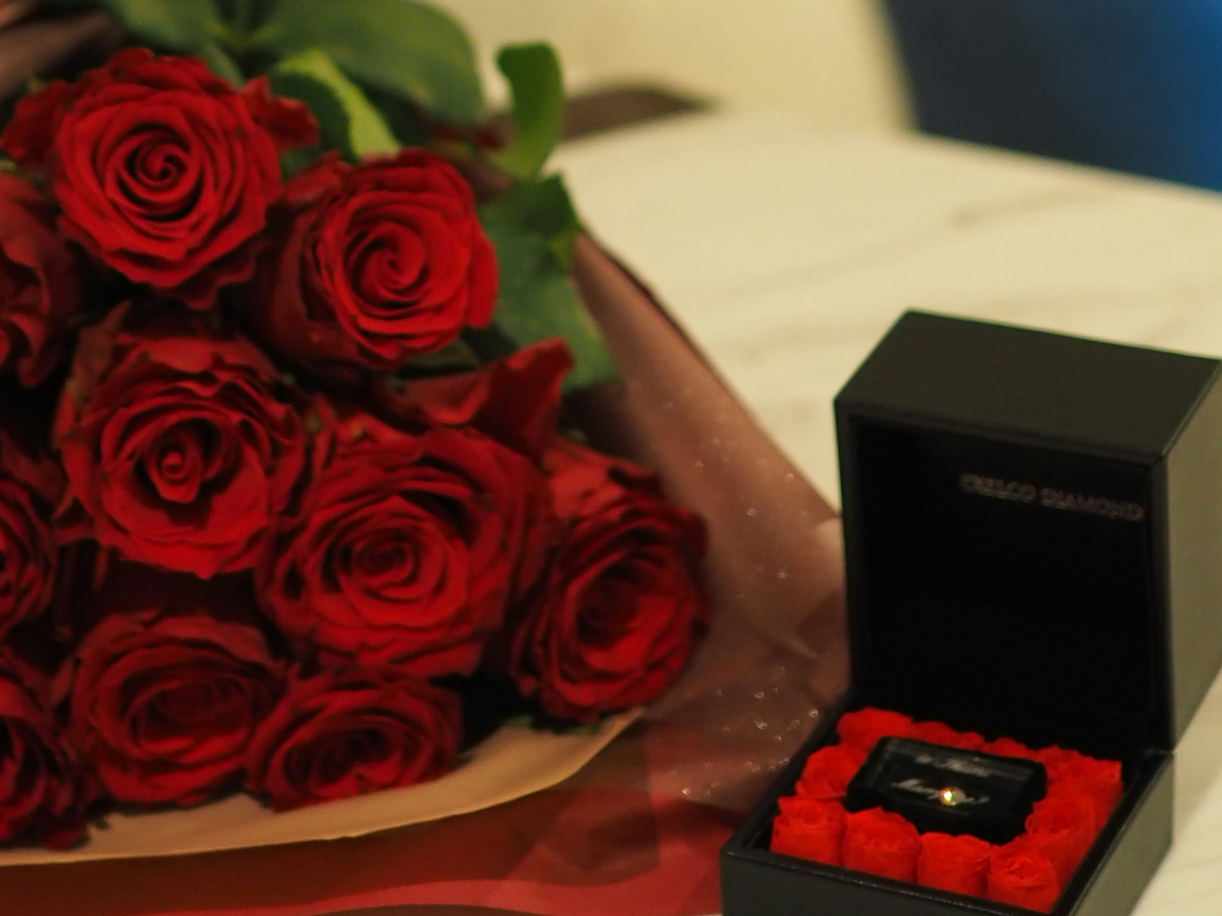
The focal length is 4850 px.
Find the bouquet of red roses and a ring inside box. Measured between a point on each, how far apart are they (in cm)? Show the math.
Bouquet of red roses: pixel (103, 456), depth ~ 97.1 cm
Ring inside box: pixel (947, 787), depth ~ 95.9 cm
Offset across the image ~ 17.9 cm
Depth offset = 97.1 - 95.9 = 1.2 cm
Distance = sqrt(offset across the image**2 + depth offset**2) = sqrt(17.9**2 + 1.2**2) = 17.9 cm
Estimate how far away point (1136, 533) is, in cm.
98.9
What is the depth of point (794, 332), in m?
1.241
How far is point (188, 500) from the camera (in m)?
0.969
